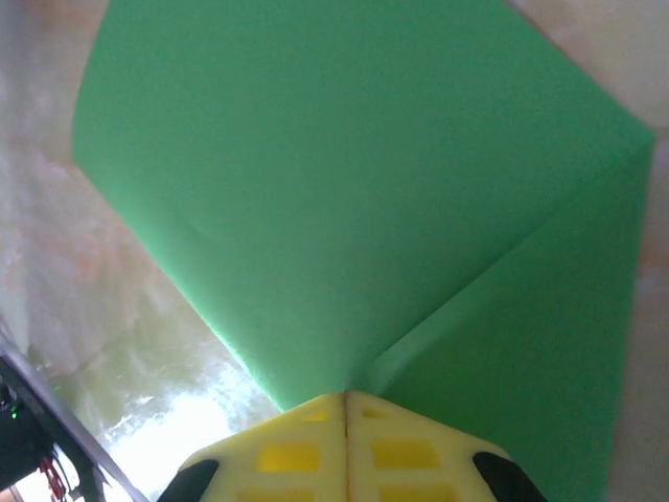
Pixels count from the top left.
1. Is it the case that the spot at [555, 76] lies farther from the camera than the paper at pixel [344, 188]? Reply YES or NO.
NO
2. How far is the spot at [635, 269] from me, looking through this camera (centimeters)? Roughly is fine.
approx. 6cm
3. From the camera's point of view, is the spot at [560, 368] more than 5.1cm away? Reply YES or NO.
YES
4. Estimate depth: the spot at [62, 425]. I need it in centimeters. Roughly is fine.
approx. 33cm
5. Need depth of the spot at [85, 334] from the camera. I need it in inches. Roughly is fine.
approx. 9in
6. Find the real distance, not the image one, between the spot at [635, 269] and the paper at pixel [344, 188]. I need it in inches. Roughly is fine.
approx. 2in
